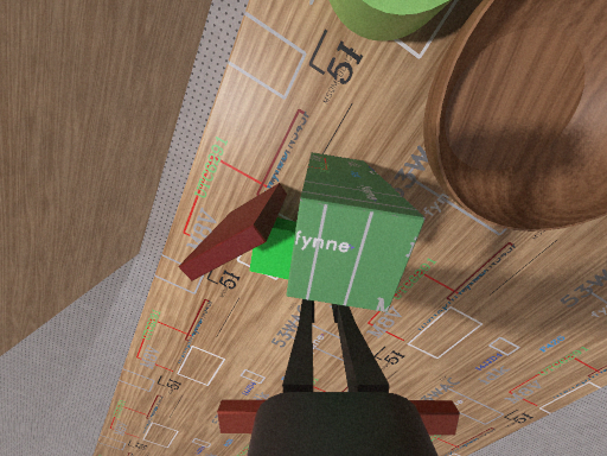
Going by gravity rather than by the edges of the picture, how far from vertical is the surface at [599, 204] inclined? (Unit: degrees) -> 3 degrees
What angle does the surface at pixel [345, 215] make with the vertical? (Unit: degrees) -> 90 degrees
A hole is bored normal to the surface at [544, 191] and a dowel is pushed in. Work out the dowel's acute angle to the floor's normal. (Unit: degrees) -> 57 degrees
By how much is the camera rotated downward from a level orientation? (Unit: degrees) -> 65 degrees
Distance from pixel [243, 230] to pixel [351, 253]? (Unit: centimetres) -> 6.8 centimeters
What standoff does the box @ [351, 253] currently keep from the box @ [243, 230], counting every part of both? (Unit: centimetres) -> 1.7 centimeters
